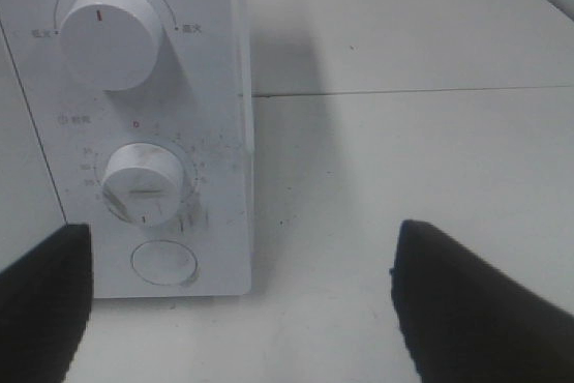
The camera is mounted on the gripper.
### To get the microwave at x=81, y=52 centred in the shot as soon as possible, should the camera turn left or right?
left

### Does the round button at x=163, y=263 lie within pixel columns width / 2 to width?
no

